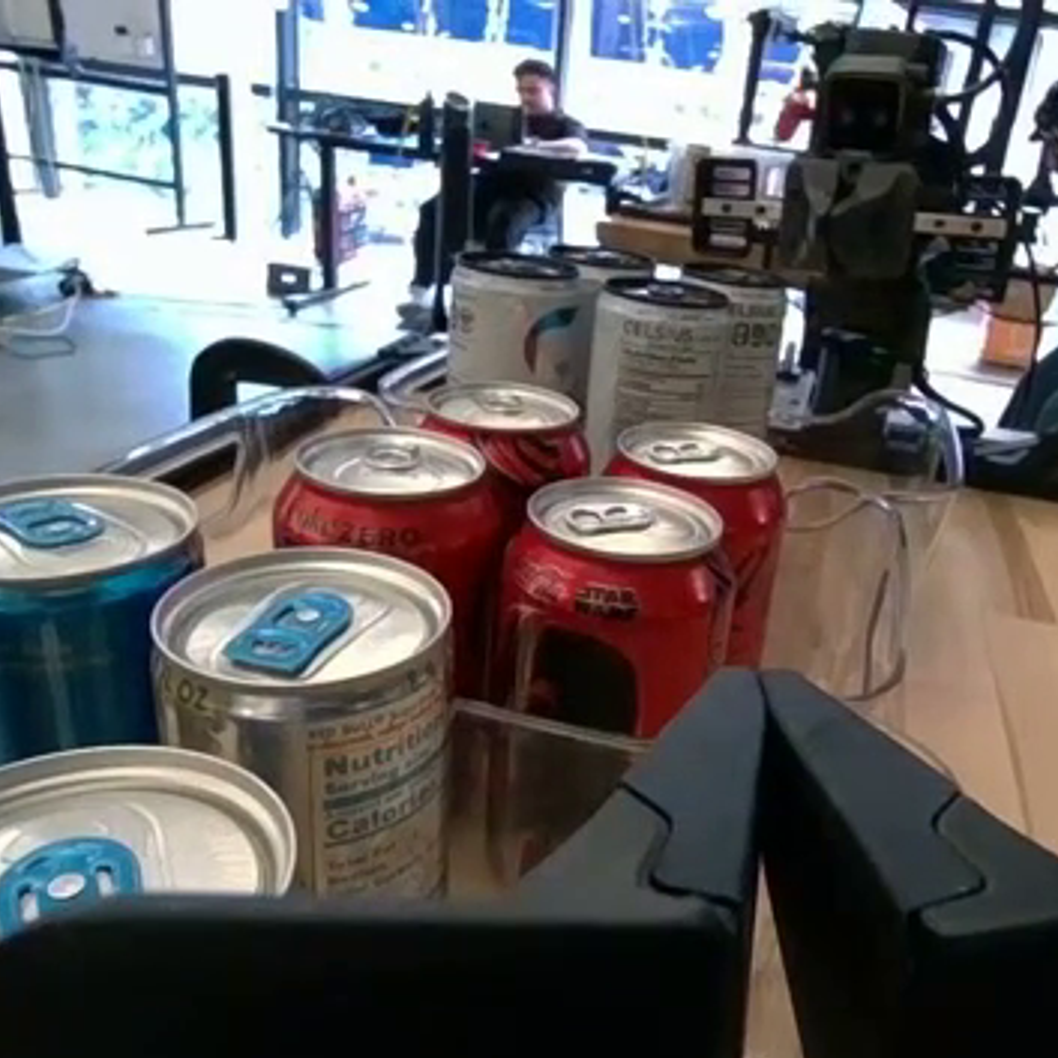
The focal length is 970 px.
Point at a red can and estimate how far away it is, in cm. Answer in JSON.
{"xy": [615, 582], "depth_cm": 26.4}
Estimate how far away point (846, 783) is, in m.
0.076
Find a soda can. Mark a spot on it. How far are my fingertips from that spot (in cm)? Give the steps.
Where the fingertips would meet: pixel (758, 719), depth ≈ 11.0 cm
Soda can: pixel (304, 660), depth ≈ 22.3 cm
Ahead = object depth − fingertip depth = 22.3 − 11.0 = 11.3 cm
Right of the fingertips ≈ -9.4 cm
Down from the fingertips ≈ 0.7 cm
Total distance = √(ahead² + right² + down²) = √(11.3² + (-9.4)² + 0.7²) = 14.7 cm
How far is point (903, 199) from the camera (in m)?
0.494
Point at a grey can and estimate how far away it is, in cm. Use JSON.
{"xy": [82, 825], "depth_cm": 18.0}
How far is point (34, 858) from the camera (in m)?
0.171
